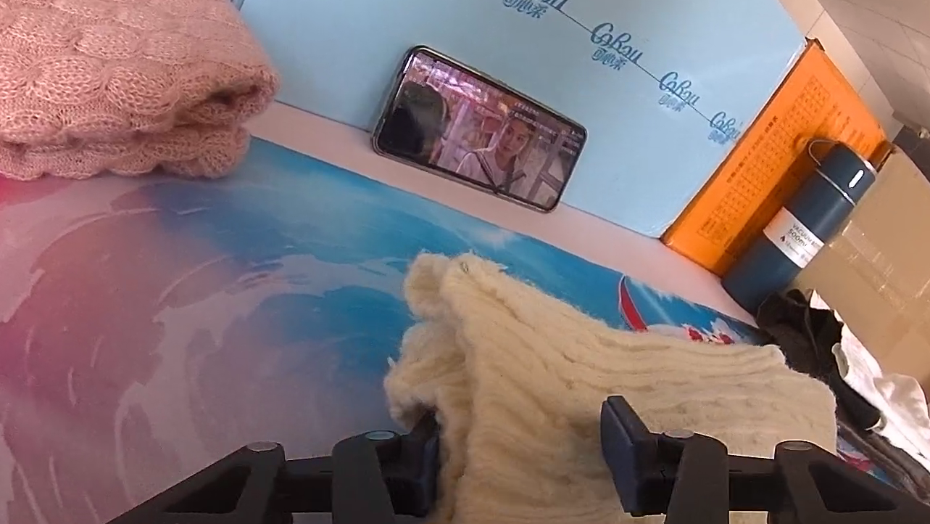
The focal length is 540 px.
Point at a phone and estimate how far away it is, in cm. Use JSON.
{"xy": [477, 128], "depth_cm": 36.7}
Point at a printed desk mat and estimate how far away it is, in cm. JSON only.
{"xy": [133, 303], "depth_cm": 13.4}
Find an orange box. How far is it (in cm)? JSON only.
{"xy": [779, 172], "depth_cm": 57.2}
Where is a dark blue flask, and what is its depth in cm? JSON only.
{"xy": [800, 231], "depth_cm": 55.0}
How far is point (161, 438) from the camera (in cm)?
11.1
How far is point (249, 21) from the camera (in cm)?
26.3
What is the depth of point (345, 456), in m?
0.090
